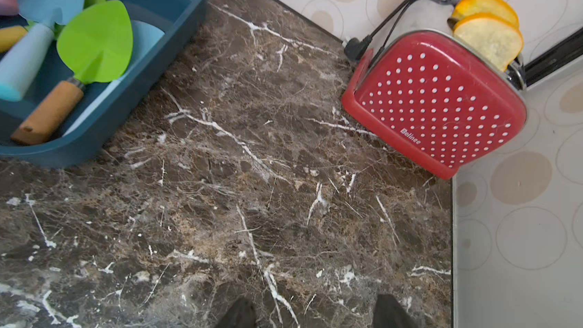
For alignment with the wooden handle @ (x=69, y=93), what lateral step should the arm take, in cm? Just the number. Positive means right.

-29.2

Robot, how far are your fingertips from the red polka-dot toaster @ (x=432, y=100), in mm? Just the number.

361

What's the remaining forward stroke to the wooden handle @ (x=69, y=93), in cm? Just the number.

21.9

